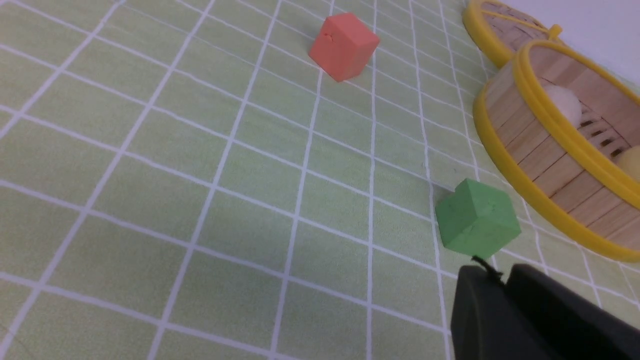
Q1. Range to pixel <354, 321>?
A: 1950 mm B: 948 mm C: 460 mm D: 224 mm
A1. D

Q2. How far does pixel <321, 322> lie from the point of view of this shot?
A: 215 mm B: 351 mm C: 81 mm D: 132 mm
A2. A

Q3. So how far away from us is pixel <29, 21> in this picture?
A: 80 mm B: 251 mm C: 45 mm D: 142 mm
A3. B

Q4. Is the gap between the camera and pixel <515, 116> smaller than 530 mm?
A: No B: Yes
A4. B

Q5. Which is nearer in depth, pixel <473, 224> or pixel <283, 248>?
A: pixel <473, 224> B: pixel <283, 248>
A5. B

